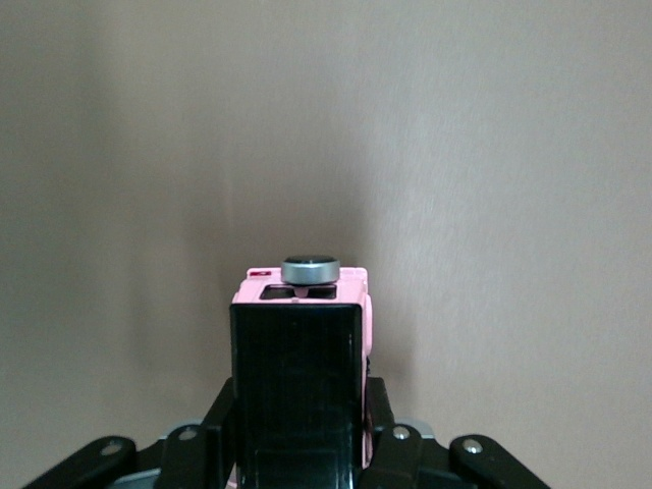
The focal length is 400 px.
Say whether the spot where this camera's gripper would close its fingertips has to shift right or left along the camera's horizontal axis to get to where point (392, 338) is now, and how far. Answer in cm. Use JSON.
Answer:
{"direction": "right", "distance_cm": 3.8}

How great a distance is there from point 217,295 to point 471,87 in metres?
0.137

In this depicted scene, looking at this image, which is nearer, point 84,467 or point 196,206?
point 84,467

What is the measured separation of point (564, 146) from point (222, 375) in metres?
0.175

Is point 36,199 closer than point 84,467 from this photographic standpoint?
No

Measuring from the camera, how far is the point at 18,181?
6.66 inches

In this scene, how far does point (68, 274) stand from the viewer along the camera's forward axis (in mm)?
173

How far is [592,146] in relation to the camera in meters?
0.160

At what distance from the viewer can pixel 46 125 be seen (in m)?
0.166

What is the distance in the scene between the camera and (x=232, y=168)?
0.166 metres

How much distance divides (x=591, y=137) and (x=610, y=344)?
0.089 metres

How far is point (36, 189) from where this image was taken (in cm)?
16.9

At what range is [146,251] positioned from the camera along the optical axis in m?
0.171

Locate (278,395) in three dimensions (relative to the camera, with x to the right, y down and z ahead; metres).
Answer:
(-0.015, 0.045, 0.120)

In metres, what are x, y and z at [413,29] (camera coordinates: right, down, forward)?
(0.034, -0.088, 0.157)

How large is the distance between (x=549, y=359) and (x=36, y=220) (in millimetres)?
232

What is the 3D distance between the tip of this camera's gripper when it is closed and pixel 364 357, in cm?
5.0

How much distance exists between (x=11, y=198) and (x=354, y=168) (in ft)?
0.488

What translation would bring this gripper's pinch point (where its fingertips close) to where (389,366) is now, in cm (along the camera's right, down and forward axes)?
(3.7, -1.1, 0.9)

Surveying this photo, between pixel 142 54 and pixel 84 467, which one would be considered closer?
pixel 84 467

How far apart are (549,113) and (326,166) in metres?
0.093

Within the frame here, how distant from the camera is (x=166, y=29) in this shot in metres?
0.160

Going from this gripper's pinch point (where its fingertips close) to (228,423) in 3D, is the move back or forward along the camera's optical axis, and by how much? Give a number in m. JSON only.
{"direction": "back", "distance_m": 0.034}

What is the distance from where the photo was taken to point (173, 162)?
0.546 feet

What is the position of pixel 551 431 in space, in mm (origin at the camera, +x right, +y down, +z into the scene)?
(99, 81, 174)
